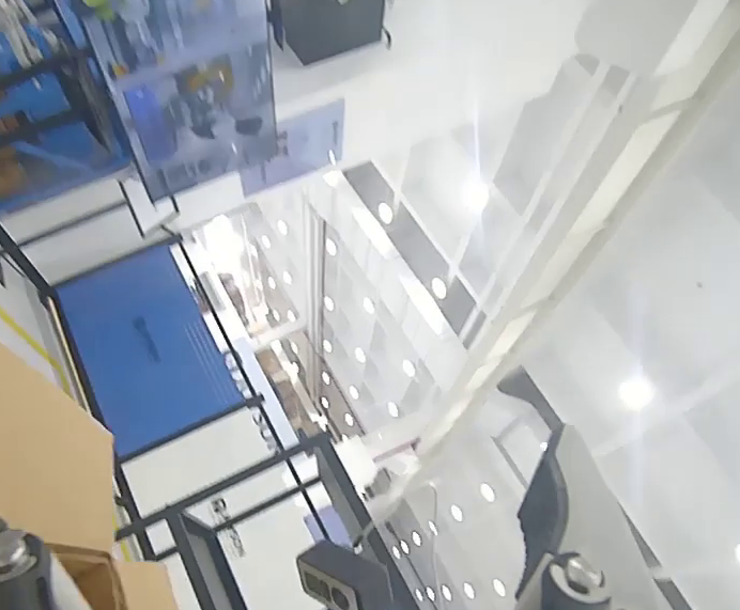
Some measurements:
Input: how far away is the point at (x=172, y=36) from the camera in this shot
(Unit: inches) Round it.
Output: Looks like 95 inches.
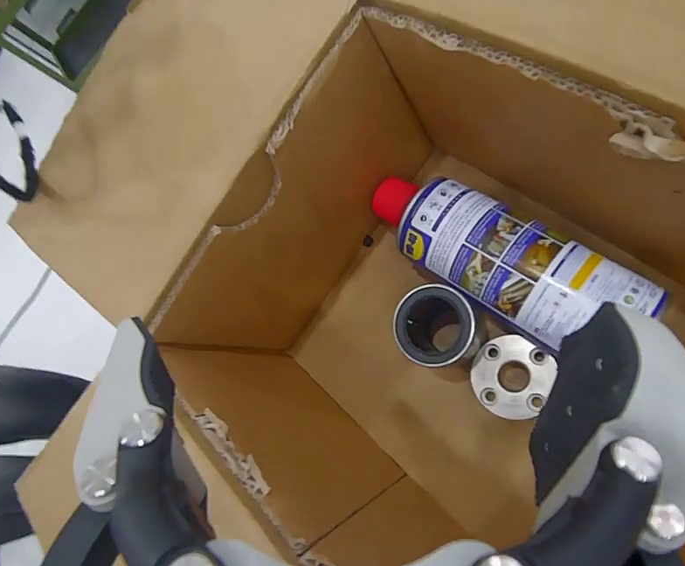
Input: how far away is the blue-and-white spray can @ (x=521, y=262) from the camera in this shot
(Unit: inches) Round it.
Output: Looks like 9 inches.
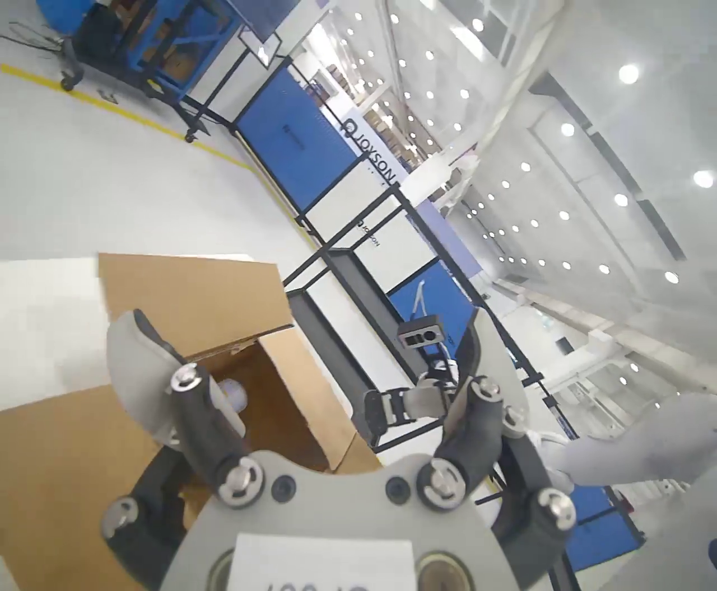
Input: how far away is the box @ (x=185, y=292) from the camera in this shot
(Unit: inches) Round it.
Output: Looks like 13 inches.
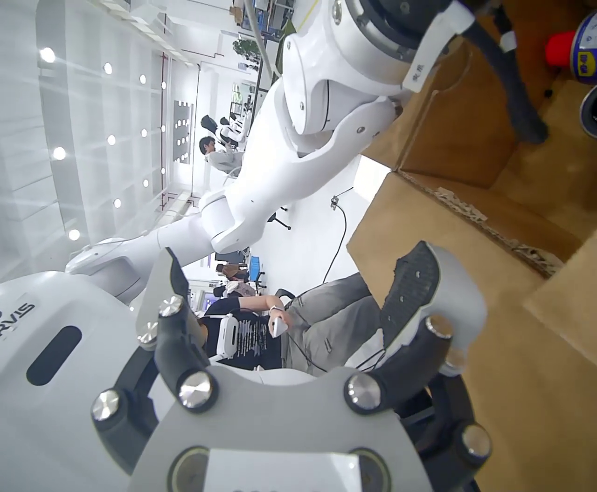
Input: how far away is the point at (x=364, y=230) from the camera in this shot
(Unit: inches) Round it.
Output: Looks like 12 inches.
